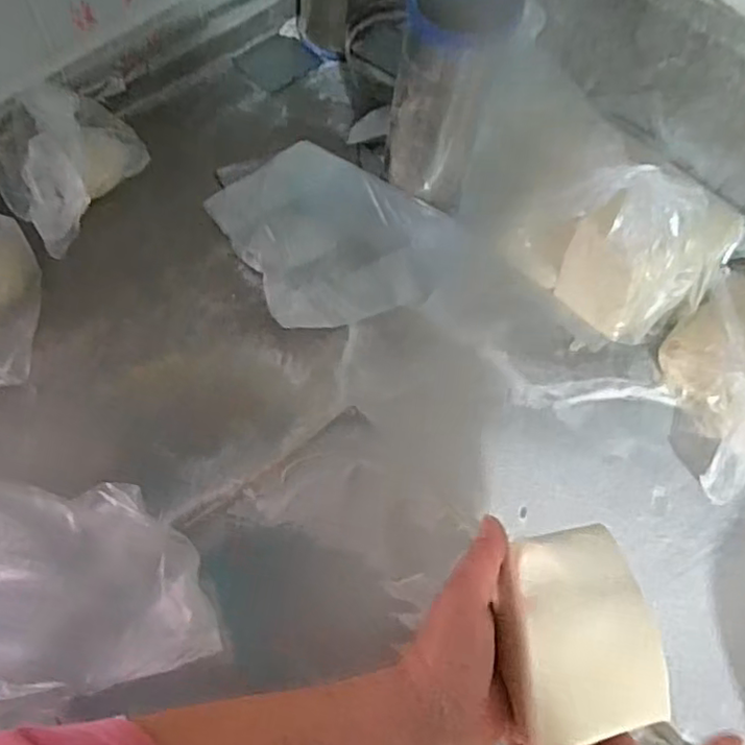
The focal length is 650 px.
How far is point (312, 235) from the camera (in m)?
0.665
